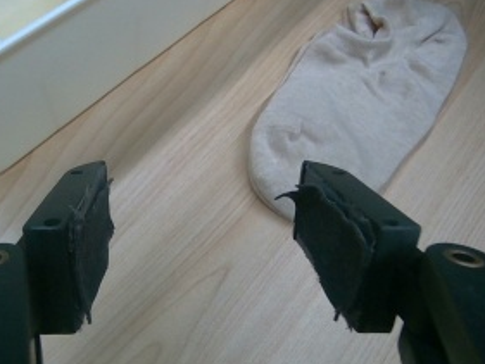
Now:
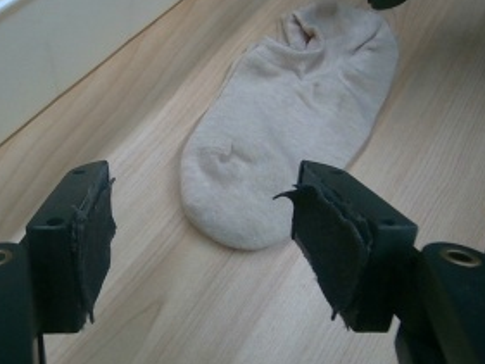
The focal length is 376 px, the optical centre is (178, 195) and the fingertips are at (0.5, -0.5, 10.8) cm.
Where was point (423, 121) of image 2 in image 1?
out of view
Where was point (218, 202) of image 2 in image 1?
[285, 177]
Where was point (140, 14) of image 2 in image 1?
out of view
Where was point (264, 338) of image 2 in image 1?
[325, 308]
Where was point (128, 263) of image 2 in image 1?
[198, 229]
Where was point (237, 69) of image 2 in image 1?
[304, 55]
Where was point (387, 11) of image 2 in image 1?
[456, 4]
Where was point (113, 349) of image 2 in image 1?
[182, 306]
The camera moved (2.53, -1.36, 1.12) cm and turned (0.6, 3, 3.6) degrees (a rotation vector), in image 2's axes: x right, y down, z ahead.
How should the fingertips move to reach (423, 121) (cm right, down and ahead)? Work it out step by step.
In image 1: out of view, so can't triangulate
Estimated depth: about 23.2 cm
Right of the camera: about 15.3 cm
Down from the camera: about -4.6 cm
Offset = (right, down, depth) - fingertips = (15.3, -4.6, 23.2) - (0.5, -0.5, 10.8) = (14.8, -4.1, 12.4) cm
Between the fingers? no
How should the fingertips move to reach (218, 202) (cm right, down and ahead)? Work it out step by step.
In image 1: (285, 177)
Lens distortion: small
Corrected for the turn = (285, 177) rotated by (-0.6, -3, -3.6) degrees = (263, 175)
Disparity in x = 263 - 218 = 45 px
Pixels from centre = 263 - 178 = 85 px
Depth = (focal length * move right - pixels from centre * move ahead) / disparity = (376 * 2.53 - 85 * 1.12) / 45 = (951.28 - 95.2) / 45 = 856.08 / 45 = 19.0 cm
Right of the camera = (x - centre x) * depth / focal length = (218 - 178) * 19.0 / 376 = 2.0 cm
Down from the camera = (y - centre y) * depth / focal length = (202 - 195) * 19.0 / 376 = 0.4 cm
Offset = (right, down, depth) - fingertips = (2.0, 0.4, 19.0) - (0.5, -0.5, 10.8) = (1.5, 0.9, 8.2) cm
Between the fingers? no
